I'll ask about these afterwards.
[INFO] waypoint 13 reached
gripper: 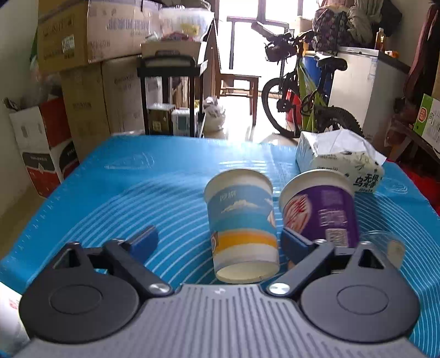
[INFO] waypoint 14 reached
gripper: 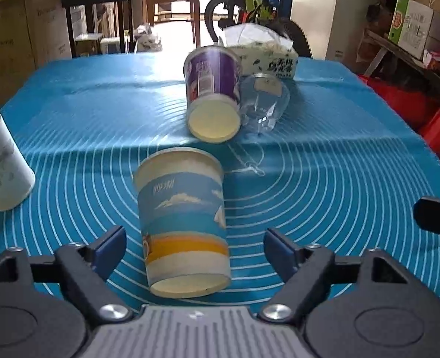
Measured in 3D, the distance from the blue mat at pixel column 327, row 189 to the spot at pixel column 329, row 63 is 42.7 cm.
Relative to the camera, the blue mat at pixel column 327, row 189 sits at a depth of 27.4 cm.
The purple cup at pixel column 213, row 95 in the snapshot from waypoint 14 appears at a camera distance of 27.6 cm.
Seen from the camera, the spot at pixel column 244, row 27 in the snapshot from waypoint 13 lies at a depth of 221.7 cm.
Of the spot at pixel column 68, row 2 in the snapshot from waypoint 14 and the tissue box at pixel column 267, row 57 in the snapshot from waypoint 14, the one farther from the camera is the spot at pixel column 68, row 2 in the snapshot from waypoint 14.
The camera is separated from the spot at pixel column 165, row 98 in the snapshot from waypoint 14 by 38.1 cm.
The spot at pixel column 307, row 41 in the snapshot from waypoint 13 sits 103.3 cm from the camera.
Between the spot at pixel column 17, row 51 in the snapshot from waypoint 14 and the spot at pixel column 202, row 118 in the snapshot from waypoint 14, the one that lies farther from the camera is the spot at pixel column 17, row 51 in the snapshot from waypoint 14.
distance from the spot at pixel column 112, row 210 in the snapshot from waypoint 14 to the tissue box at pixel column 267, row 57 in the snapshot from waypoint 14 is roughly 36.1 cm
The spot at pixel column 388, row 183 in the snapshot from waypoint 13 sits 30.2 cm from the camera.
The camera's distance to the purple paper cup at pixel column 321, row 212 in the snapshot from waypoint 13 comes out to 14.0 cm.
